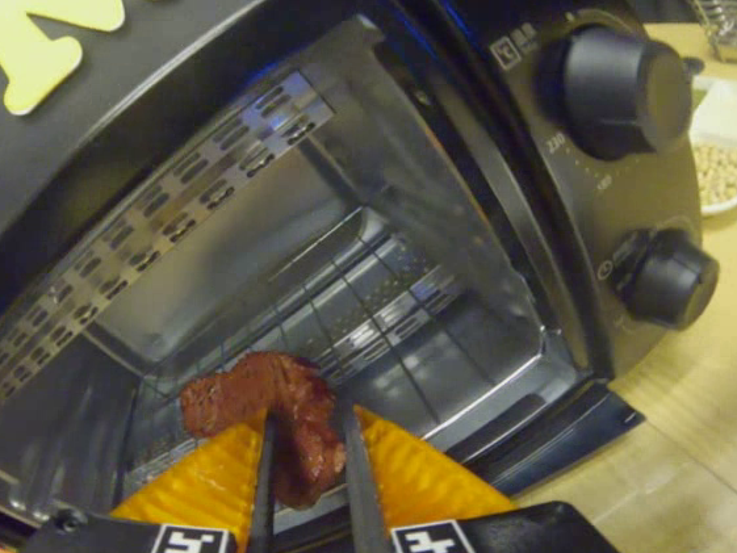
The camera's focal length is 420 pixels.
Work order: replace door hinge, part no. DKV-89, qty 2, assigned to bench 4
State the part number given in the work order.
DKV-89
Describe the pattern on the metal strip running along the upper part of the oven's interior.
The shiny metal strip has rows of elongated slots cut through it.
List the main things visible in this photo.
toaster oven, piece of meat, gripper jaws, wire rack, knobs, wooden table, white bowl
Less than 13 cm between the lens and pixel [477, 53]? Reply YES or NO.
YES.
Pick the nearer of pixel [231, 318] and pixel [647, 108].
pixel [647, 108]
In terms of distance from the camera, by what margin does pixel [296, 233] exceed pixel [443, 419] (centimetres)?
16.7
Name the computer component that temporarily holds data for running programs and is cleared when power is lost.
RAM
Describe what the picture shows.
A gripper with orange and black fingers is holding a reddish-brown piece of what looks like meat at the opening of a black toaster oven on a light wooden surface.
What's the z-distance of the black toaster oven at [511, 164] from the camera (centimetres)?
8.8
